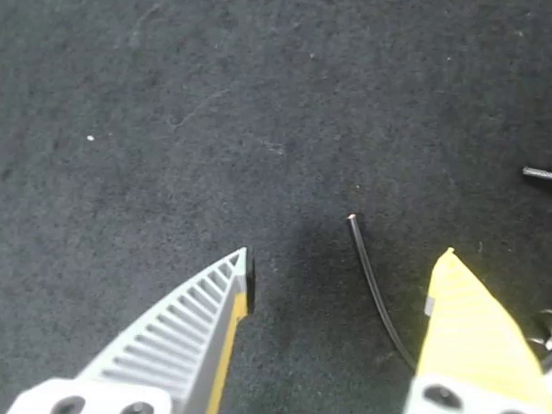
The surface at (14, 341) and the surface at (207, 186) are 4 inches apart.
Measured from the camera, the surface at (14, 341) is 6 inches away.
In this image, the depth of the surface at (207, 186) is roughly 6 inches.
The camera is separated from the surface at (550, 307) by 6 inches.
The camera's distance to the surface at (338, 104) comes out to 6 inches.
